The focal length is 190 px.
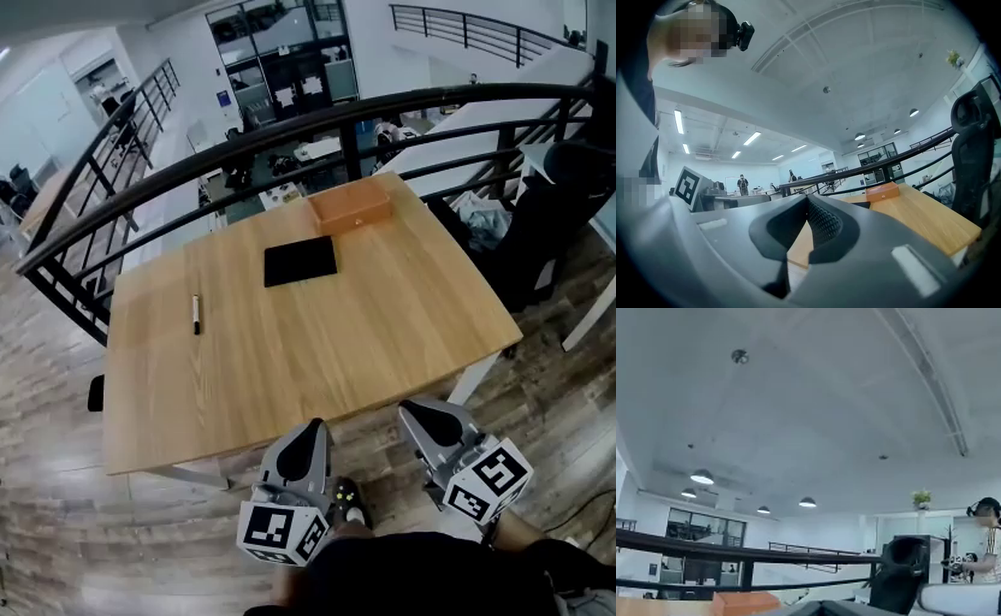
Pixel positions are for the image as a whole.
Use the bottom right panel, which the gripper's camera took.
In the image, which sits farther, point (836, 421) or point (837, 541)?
point (837, 541)

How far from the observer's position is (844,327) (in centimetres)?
234.3

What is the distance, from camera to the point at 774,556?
1090mm

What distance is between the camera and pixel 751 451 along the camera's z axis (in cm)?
526.3

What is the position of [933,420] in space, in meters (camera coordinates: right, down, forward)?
(2.414, -0.903, 3.482)

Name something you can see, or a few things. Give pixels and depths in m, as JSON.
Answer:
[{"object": "box", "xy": [746, 605], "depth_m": 0.586}]

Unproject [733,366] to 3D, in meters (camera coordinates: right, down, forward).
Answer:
(-1.169, -1.544, 2.985)

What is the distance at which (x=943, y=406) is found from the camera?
2.895 m

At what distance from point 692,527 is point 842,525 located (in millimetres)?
5185

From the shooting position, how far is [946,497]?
158.55 inches

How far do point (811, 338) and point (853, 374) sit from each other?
0.848 meters

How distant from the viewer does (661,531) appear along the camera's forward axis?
543.0 centimetres

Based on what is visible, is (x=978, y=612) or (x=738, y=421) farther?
(x=738, y=421)

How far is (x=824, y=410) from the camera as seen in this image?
3753 mm

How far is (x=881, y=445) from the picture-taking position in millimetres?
4513

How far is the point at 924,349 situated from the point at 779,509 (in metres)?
6.167

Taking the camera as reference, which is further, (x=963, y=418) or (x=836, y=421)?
(x=836, y=421)

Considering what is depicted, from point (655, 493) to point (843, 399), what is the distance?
620.3 centimetres
